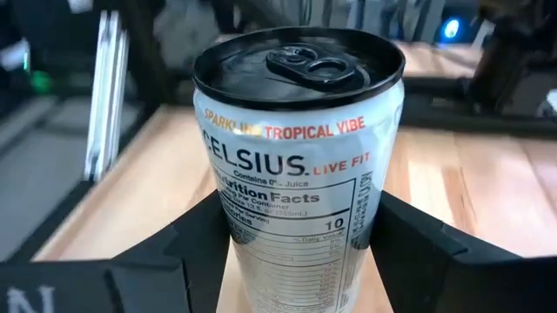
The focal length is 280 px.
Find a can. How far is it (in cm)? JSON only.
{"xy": [296, 165], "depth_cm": 6.3}
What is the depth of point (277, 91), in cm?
6.7
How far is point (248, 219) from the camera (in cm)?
7.8
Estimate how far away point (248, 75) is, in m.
0.075
